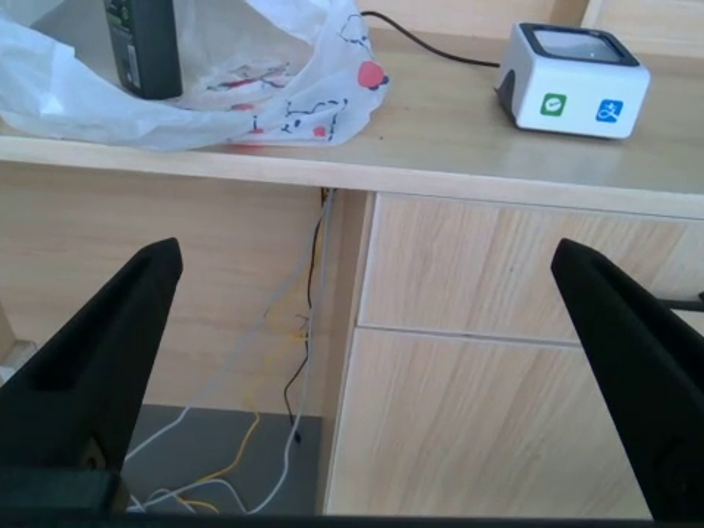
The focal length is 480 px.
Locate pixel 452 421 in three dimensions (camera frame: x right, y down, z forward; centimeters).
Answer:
(10.2, 16.5, 50.2)

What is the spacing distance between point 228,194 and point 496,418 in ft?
1.94

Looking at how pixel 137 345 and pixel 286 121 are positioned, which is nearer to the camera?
pixel 137 345

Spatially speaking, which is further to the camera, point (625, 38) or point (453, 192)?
point (625, 38)

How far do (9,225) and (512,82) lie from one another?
0.95 metres

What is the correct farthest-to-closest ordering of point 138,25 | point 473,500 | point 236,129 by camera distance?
point 473,500 > point 138,25 > point 236,129

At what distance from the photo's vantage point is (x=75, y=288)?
100.8cm

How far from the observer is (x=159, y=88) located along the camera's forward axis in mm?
398

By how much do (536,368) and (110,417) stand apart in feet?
1.43

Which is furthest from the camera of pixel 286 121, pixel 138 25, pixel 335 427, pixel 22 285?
pixel 22 285

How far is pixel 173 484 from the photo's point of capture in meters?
1.07

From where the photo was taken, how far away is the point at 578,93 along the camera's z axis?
1.302 feet

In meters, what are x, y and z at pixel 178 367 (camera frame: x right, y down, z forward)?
(-0.423, 0.251, 1.133)

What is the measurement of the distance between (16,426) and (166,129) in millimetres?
215

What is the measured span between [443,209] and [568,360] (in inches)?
8.22

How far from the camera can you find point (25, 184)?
858 millimetres

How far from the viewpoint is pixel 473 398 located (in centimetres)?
48.0

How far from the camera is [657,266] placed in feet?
1.26

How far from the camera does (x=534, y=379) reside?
18.26 inches

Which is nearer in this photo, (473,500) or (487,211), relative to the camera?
(487,211)

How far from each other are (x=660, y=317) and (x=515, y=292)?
1.004 feet

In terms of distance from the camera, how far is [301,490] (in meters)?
1.09

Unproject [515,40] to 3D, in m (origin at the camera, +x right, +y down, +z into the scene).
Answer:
(0.146, -0.201, 0.442)
